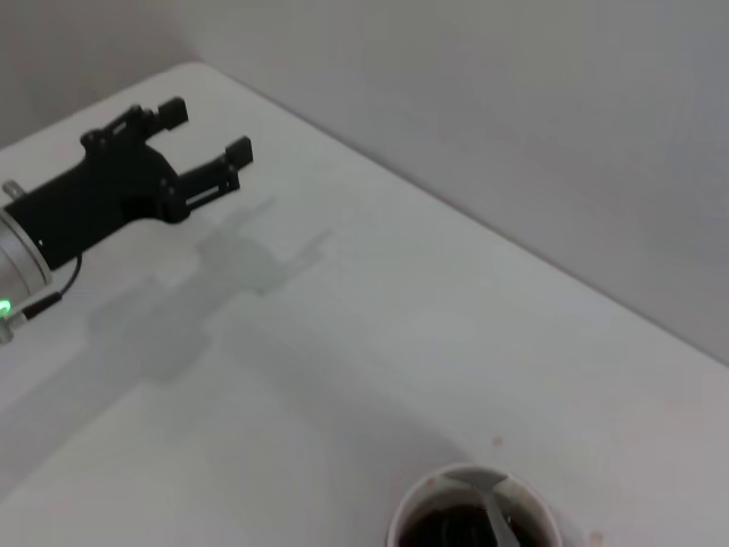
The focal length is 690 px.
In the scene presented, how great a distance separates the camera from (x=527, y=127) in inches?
17.86

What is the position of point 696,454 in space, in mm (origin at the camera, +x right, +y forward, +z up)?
(195, 420, -108)

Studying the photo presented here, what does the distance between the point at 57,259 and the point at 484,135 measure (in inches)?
11.56

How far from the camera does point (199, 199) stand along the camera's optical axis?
0.454 m

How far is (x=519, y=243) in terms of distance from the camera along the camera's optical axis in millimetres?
538

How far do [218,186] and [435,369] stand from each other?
19.2 cm

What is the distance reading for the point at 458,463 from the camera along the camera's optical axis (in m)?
0.426

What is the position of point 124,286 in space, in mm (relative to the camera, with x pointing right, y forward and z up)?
(-196, 549, -9)

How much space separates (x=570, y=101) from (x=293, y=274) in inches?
9.64

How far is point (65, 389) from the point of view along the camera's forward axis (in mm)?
486

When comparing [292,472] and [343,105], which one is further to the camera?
[343,105]

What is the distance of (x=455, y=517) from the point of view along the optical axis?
14.18 inches

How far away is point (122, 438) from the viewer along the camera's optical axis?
45.5cm

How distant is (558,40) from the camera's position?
39.7 centimetres

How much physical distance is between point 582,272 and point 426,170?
6.22 inches

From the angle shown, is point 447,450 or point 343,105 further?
point 343,105

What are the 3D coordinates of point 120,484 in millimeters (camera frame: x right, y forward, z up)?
(-156, 432, -130)

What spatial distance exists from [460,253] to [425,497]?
0.243m

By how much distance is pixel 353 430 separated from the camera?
447 mm

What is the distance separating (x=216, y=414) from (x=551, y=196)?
0.885 feet

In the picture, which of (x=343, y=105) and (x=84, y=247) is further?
(x=343, y=105)
